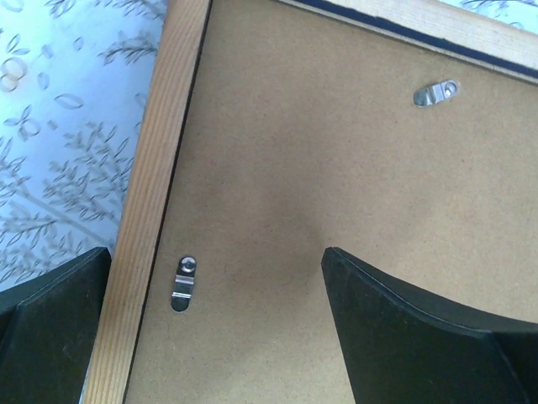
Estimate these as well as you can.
To reach the backing board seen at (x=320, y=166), the hand has to go right.
From the hand's current position, the small metal clip seen at (x=441, y=92) is to the right.
The range from the camera to the small metal clip seen at (x=441, y=92) is 16.2 centimeters.
The along-axis distance from the fingertips to the backing board works out to 3.5 centimeters.
